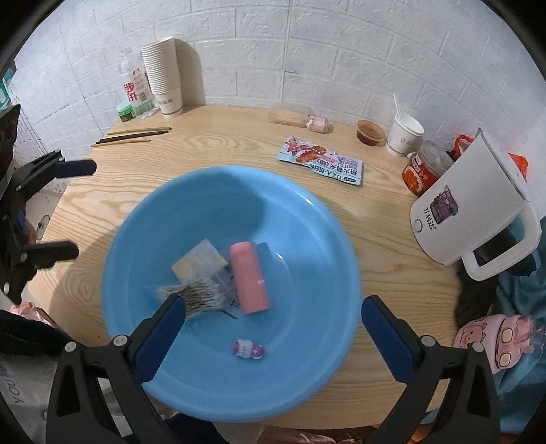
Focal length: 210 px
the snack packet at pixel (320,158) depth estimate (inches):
13.6
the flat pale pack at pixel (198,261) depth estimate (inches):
9.4
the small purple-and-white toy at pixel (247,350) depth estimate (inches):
8.0
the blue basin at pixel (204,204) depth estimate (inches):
10.0
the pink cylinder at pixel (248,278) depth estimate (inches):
9.3
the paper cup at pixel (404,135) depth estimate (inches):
12.7
